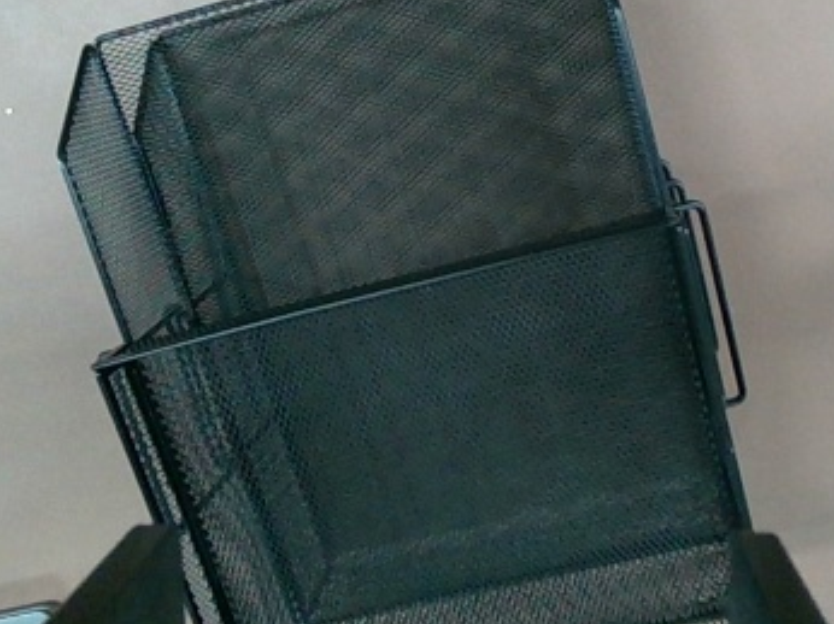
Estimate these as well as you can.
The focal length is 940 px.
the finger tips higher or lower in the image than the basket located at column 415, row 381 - lower
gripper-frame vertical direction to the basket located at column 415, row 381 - down
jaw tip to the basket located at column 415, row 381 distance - 37.7 cm
